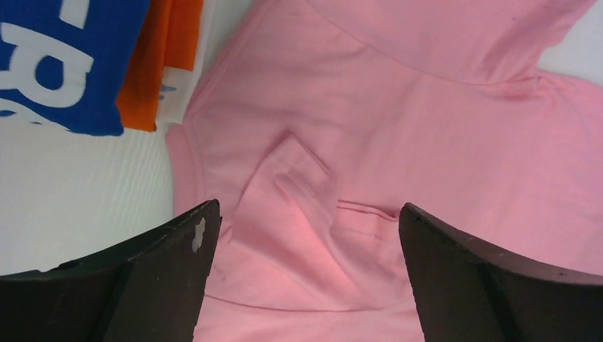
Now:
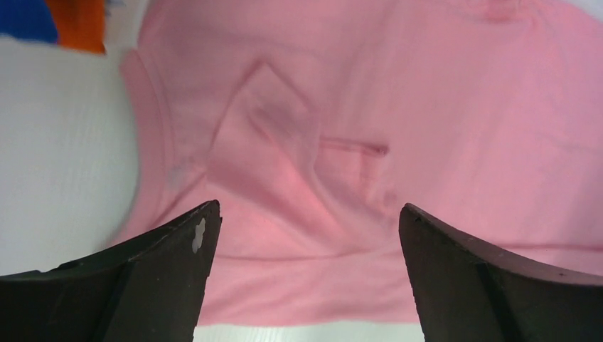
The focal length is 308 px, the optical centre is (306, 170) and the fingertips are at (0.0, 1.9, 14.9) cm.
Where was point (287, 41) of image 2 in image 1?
[314, 115]
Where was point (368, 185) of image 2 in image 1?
[382, 246]
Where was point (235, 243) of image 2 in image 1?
[250, 292]
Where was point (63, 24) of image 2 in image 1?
[125, 108]
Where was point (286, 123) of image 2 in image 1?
[307, 187]
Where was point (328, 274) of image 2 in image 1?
[338, 328]
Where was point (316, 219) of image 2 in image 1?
[330, 275]
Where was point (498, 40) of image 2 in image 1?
[516, 116]
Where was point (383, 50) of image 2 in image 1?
[402, 124]
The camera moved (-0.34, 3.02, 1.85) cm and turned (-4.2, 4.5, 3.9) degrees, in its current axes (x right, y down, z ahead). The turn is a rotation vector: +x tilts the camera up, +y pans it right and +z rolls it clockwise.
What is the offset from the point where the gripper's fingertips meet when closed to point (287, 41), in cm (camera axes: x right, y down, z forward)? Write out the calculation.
In image 1: (314, 115)
Lens distortion: small
Without the rotation = (314, 115) rotated by (4.2, -4.5, -3.9) degrees = (285, 92)
Shift in y = 92 − 41 = 51 px
Pixels from centre = 92 − 170 = -78 px
Depth = (focal length × move down − pixels from centre × move ahead) / shift = (308 × 3.02 − (-78) × 1.85) / 51 = (930.16 − (-144.3)) / 51 = 1074.46 / 51 = 21.1 cm
Right of the camera = (x − centre x) × depth / focal length = (287 − 306) × 21.1 / 308 = -1.3 cm
Down from the camera = (y − centre y) × depth / focal length = (41 − 170) × 21.1 / 308 = -8.8 cm
From the fingertips = (right, down, depth) − fingertips = (-1.3, -8.8, 21.1) − (0.0, 1.9, 14.9) = (-1.3, -10.7, 6.2) cm
Between the fingers? no
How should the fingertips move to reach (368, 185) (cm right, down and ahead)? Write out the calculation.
In image 1: (382, 246)
Lens distortion: small
Without the rotation = (382, 246) rotated by (4.2, -4.5, -3.9) degrees = (360, 217)
Shift in y = 217 − 185 = 32 px
Pixels from centre = 217 − 170 = 47 px
Depth = (focal length × move down − pixels from centre × move ahead) / shift = (308 × 3.02 − 47 × 1.85) / 32 = (930.16 − 86.95) / 32 = 843.21 / 32 = 26.4 cm
Right of the camera = (x − centre x) × depth / focal length = (368 − 306) × 26.4 / 308 = 5.3 cm
Down from the camera = (y − centre y) × depth / focal length = (185 − 170) × 26.4 / 308 = 1.3 cm
From the fingertips = (right, down, depth) − fingertips = (5.3, 1.3, 26.4) − (0.0, 1.9, 14.9) = (5.3, -0.6, 11.5) cm
Between the fingers? no
